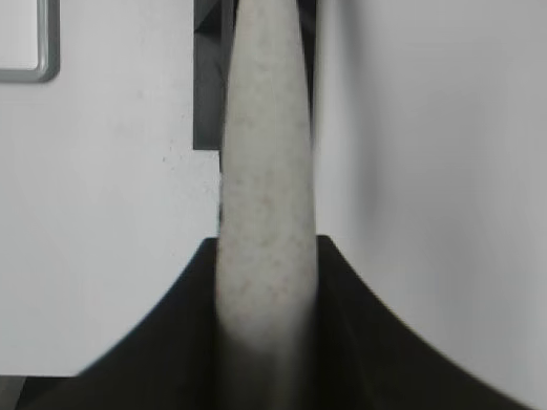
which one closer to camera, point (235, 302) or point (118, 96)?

point (235, 302)

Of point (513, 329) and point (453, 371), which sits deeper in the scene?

point (513, 329)

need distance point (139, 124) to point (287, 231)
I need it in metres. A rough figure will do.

0.27

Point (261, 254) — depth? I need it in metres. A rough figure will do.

0.09

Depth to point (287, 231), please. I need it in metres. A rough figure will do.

0.09

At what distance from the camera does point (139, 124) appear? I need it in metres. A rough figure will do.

0.34

